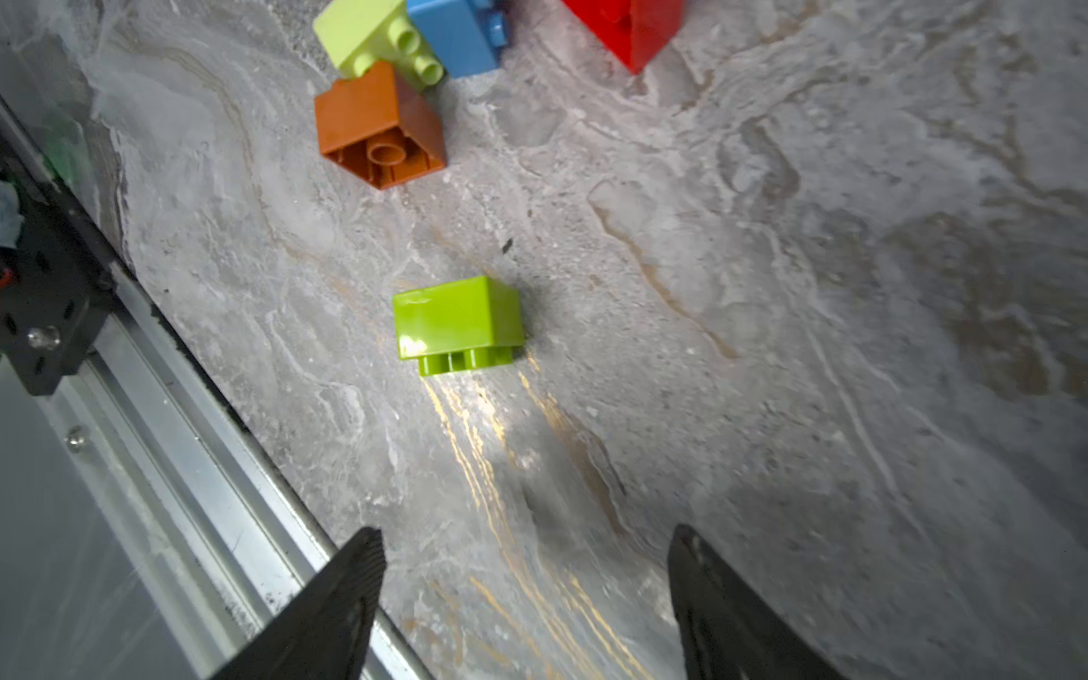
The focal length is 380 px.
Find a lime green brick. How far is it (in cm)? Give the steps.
Location: (364, 32)
Edge pixels: (337, 68), (413, 25)
Apparent span = sqrt((413 - 337)^2 + (68 - 25)^2) = 87 px
Real span ≈ 2.8 cm
Depth = focal length * real span / apparent span = 380 * 2.8 / 87 = 12.2 cm
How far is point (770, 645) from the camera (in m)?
0.06
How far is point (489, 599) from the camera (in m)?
0.14
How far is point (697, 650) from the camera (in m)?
0.08
